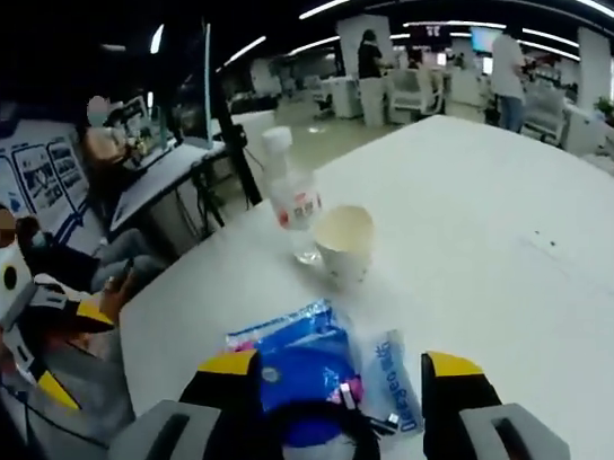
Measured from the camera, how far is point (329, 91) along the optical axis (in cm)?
346.9

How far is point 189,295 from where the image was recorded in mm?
341

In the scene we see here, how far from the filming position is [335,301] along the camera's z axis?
26.8 centimetres

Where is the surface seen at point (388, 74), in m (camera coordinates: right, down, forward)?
(0.939, -1.935, 2.369)

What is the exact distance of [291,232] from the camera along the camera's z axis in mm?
291

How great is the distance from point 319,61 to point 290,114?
129.2 centimetres

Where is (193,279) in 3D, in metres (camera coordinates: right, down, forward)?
(-0.195, 0.080, 0.370)

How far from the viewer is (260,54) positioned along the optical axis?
153.86 inches

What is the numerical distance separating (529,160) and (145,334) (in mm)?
915

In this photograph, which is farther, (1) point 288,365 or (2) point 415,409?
(1) point 288,365

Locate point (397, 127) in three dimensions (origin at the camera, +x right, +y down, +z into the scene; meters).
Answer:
(1.234, -1.456, 2.967)

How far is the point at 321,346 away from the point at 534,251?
0.317m

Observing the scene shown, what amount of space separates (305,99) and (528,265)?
4.745m

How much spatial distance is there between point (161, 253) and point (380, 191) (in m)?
1.591

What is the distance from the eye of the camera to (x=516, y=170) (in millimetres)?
376

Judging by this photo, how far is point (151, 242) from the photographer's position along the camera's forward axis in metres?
1.422

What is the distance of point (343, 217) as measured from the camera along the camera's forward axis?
25.7 centimetres

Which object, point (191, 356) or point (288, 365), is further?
point (191, 356)

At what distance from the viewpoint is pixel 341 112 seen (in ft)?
11.265

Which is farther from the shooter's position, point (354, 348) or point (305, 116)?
point (305, 116)

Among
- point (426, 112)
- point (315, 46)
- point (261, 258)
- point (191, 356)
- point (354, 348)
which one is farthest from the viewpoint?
point (315, 46)

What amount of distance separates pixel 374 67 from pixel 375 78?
0.534 ft

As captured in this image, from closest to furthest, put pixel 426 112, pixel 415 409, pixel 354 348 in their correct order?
1. pixel 415 409
2. pixel 354 348
3. pixel 426 112
